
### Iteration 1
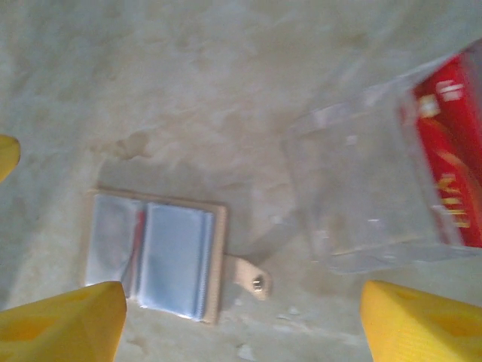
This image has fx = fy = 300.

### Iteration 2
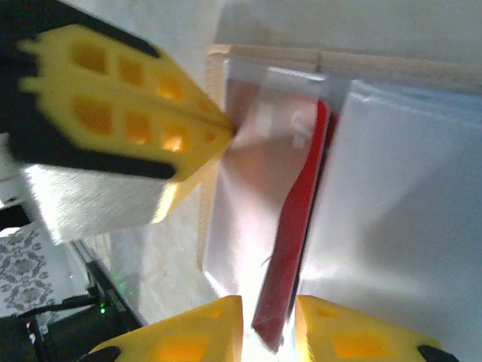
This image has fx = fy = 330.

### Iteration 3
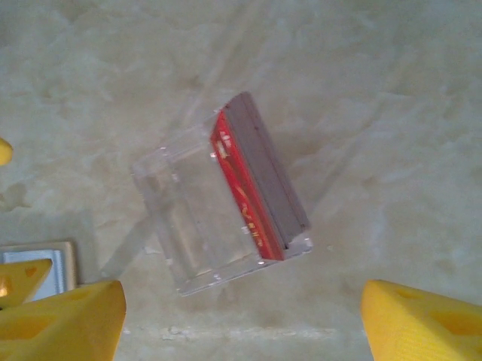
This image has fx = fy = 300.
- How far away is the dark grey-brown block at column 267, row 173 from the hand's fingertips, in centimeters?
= 7.9
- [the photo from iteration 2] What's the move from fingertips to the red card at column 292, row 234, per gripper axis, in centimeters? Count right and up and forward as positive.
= [+0.8, +1.3, +2.0]
